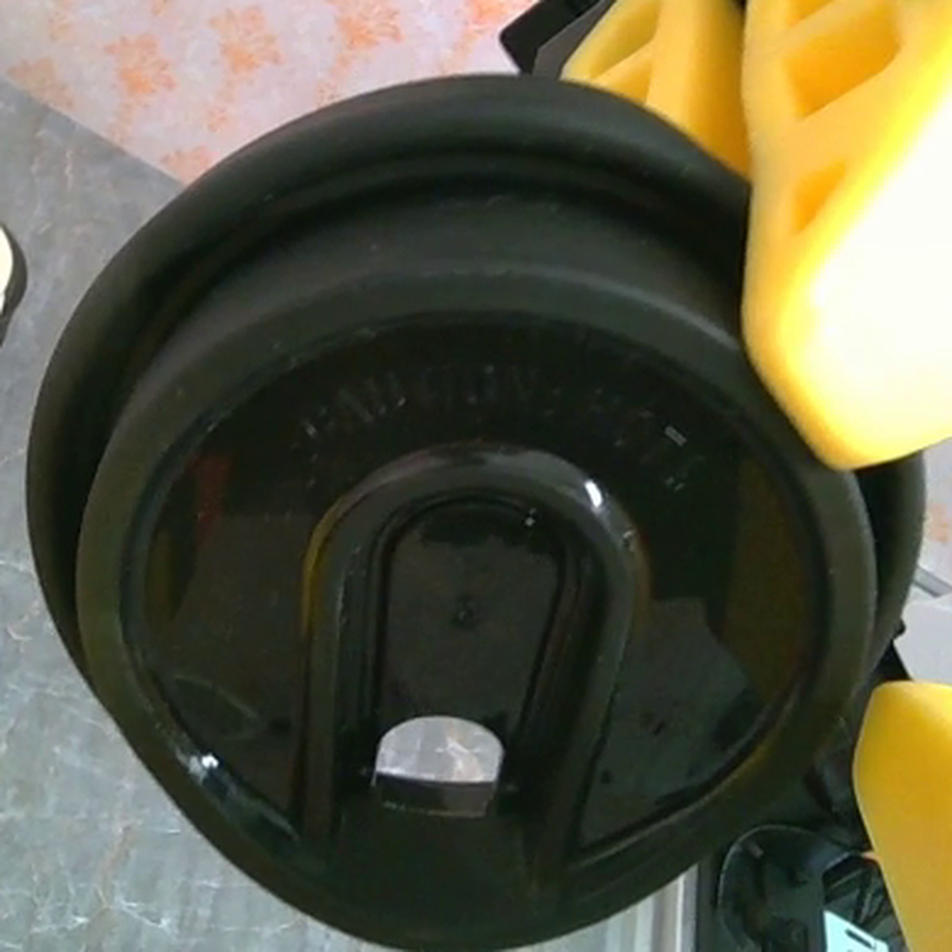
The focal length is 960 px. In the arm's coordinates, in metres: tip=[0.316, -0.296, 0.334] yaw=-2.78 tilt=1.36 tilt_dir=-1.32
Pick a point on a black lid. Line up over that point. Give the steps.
Black lid: at (440, 562)
Spot straight below the gripper: (415, 723)
Gap right in the image ~ -0.006 m (measured in the arm's xy plane; from this camera angle, the point appears right of the landing spot)
Gap up in the image ~ 0.004 m
Image right, in the arm's axes = (cos(yaw), sin(yaw)) = (cos(-2.78), sin(-2.78)) = (-0.935, -0.354)
Image up, in the arm's axes = (-sin(yaw), cos(yaw)) = (0.354, -0.935)
Move = gap right * image right + gap up * image up = -0.006 * (-0.935, -0.354) + 0.004 * (0.354, -0.935) = (0.007, -0.002) m
Goal = tip + move = (0.316, -0.296) + (0.007, -0.002) = (0.323, -0.298) m
Length of the move = sqrt(0.007**2 + (-0.002)**2) = 0.007 m
Lined up to begin with (within 0.02 m)? 0.007 < 0.02, so yes
